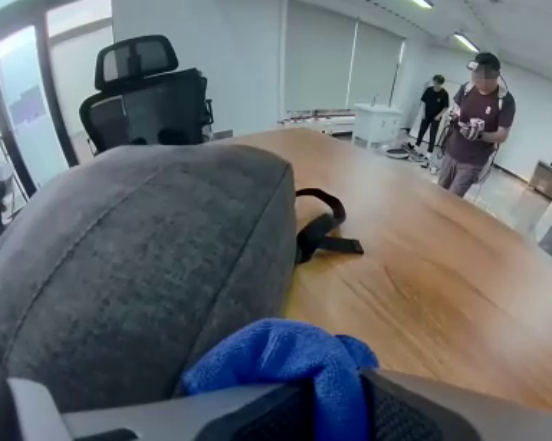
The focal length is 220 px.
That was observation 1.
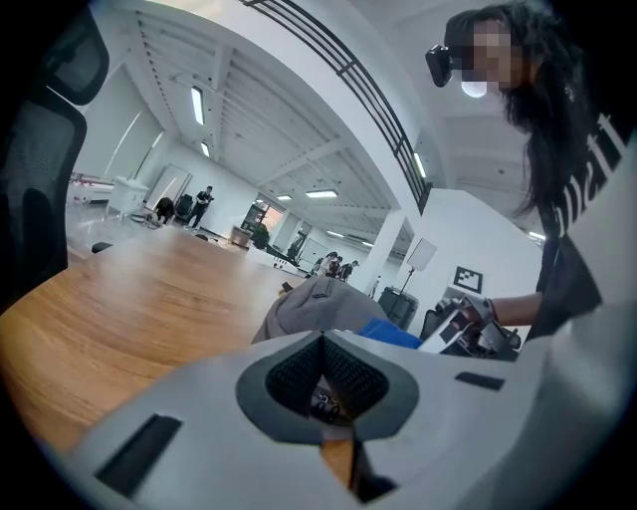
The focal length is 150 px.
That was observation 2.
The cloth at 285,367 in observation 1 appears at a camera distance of 0.086 m.
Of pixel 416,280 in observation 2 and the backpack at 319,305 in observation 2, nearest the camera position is the backpack at 319,305 in observation 2.
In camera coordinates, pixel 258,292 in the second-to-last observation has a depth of 0.130 m.
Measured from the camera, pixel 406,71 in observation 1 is 4.500 m away.
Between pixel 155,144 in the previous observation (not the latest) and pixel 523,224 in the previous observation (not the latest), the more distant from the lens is pixel 523,224 in the previous observation (not the latest).
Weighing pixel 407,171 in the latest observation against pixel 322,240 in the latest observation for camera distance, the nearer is pixel 407,171 in the latest observation.
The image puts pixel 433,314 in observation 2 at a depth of 1.549 m.
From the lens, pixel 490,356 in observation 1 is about 0.125 m away.
